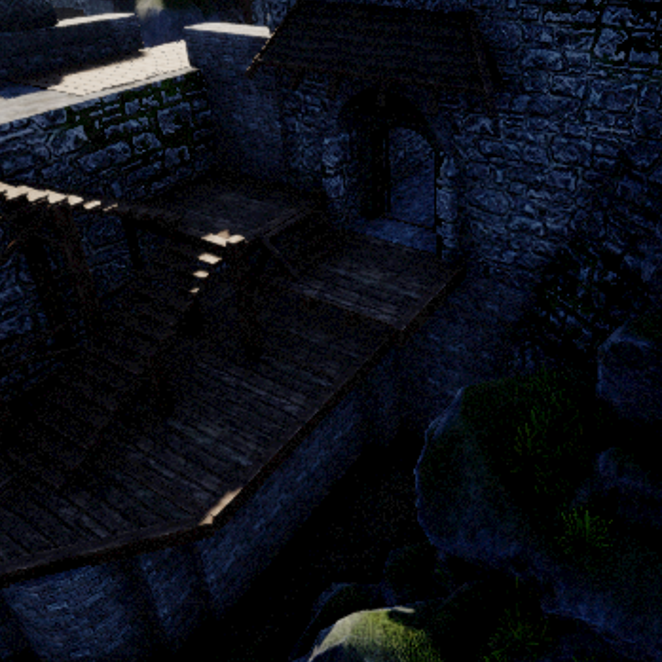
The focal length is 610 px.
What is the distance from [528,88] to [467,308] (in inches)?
219

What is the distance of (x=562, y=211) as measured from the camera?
1182 cm

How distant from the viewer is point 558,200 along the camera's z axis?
11.7 m

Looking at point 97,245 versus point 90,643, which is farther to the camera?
point 97,245

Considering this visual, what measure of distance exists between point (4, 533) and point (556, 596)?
31.3 feet

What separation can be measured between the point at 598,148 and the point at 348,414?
9.36 metres

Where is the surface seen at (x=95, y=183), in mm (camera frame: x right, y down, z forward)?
(-5405, -3545, 14522)

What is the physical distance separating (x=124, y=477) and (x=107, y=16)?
42.6 feet

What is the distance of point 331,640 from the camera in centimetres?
1123

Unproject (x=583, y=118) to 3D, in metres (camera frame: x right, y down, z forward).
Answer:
(4.78, -4.00, 10.52)

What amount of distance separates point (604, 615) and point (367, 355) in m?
7.61

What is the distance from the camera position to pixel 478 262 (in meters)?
13.8

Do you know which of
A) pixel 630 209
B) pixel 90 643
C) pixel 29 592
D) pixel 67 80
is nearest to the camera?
pixel 630 209

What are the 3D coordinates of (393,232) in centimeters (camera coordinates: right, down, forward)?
(167, -259, 1536)

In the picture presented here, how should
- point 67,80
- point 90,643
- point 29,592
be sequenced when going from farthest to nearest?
point 67,80
point 90,643
point 29,592

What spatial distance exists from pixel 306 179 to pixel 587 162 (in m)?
7.37

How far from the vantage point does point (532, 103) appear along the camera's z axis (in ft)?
35.9

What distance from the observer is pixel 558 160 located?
36.9ft

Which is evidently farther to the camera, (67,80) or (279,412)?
(67,80)

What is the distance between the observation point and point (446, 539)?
11.0 metres

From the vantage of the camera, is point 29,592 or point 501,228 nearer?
point 29,592

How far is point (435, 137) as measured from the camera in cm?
1355

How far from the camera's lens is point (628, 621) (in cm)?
898
